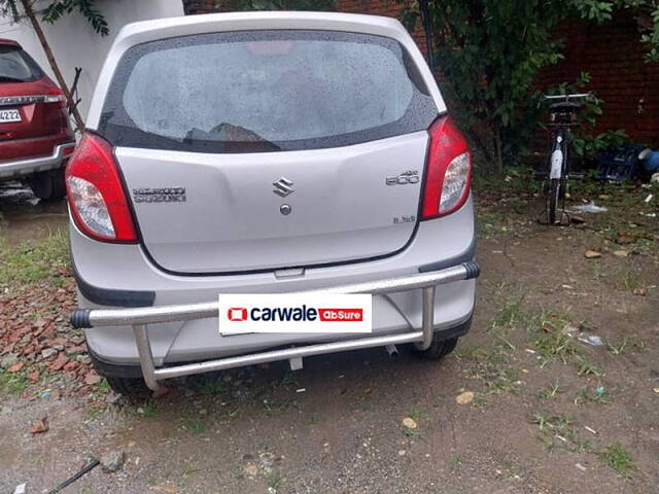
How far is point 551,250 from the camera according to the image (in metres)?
4.00

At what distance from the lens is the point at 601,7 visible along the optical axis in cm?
416

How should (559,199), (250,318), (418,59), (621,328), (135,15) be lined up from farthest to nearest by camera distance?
1. (135,15)
2. (559,199)
3. (621,328)
4. (418,59)
5. (250,318)

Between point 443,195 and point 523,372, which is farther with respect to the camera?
point 523,372

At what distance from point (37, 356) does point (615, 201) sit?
511 centimetres

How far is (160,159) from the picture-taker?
70.0 inches

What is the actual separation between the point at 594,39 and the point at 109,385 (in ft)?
20.3

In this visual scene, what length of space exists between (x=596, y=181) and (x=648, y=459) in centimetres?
451

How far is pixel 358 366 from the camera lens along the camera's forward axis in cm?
259

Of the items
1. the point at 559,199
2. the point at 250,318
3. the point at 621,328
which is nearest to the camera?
the point at 250,318

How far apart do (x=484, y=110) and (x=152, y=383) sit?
481 centimetres

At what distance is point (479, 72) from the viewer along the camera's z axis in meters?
5.29

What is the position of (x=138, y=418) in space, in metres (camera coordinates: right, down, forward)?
(-0.86, 0.77, 2.31)

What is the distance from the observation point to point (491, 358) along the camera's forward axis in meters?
2.62

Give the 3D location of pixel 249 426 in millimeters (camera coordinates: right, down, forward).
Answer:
(-346, 779, 2223)

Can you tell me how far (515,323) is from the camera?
2.93 meters

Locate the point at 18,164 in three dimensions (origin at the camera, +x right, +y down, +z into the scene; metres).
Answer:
(-2.92, -0.78, 4.80)

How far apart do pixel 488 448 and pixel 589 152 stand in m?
4.73

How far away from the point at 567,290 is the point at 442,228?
1.76 m

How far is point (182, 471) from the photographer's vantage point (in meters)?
2.00

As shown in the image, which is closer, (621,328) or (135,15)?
(621,328)

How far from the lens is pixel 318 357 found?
264cm

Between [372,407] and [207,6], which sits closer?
[372,407]
